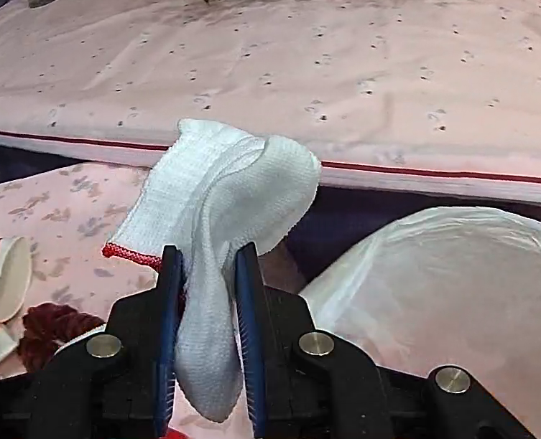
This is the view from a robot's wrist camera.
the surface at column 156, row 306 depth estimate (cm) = 9.4
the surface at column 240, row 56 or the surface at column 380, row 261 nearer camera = surface at column 380, row 261
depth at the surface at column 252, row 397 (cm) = 8.0
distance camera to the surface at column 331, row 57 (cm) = 52.1
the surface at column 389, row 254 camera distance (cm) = 34.0
